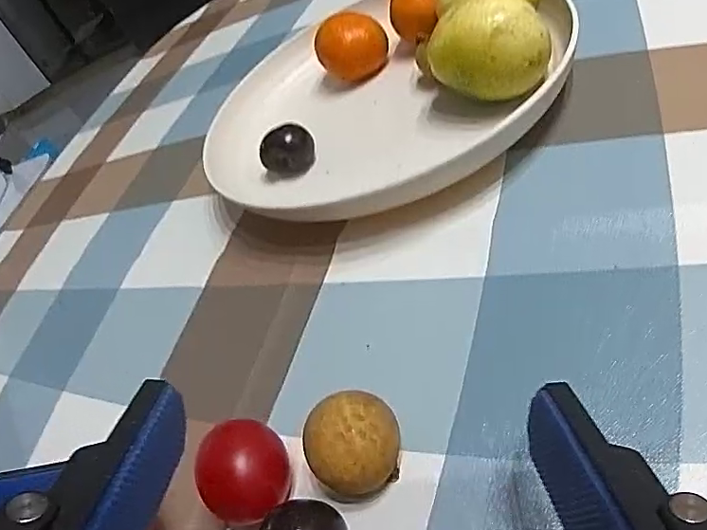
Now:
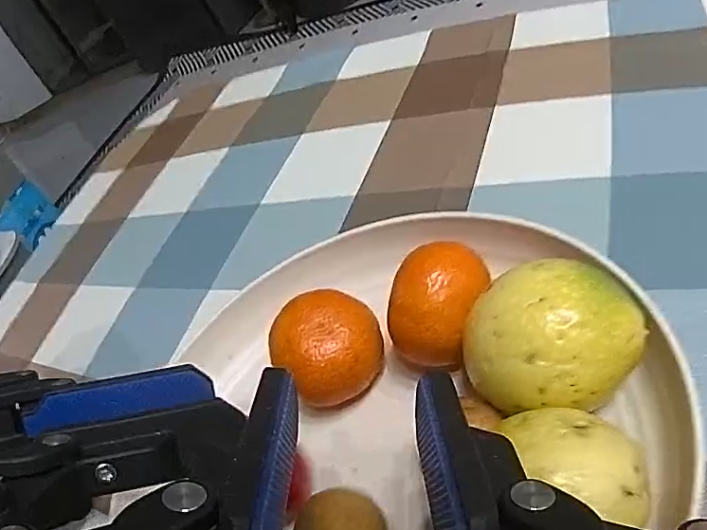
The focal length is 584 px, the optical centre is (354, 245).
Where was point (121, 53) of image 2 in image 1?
[118, 37]
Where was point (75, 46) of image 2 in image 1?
[72, 34]
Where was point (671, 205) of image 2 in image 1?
out of view
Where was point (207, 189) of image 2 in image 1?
[244, 37]
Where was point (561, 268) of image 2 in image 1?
out of view
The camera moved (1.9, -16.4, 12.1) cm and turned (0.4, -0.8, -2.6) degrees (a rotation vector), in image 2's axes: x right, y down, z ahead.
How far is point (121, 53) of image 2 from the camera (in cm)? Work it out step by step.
Same point in image 1: (118, 37)
Lens distortion: too large to triangulate
Depth by eye ≈ 278.4 cm
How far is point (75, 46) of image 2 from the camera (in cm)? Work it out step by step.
Same point in image 1: (72, 34)
Lens distortion: too large to triangulate
Depth by eye ≈ 283.3 cm
